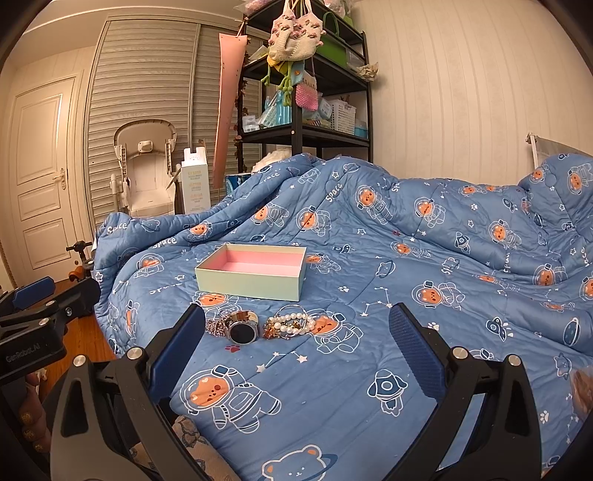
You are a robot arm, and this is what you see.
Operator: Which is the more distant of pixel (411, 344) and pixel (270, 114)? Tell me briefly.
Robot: Probably pixel (270, 114).
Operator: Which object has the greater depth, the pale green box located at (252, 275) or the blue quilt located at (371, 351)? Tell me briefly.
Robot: Looks like the pale green box.
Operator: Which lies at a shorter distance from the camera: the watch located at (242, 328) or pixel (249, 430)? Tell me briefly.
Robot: Going with pixel (249, 430).
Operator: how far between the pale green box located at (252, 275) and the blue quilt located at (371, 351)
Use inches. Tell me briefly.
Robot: I'd say 9.1 in.
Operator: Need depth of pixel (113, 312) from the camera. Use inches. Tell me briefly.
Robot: About 14.7 in from the camera.
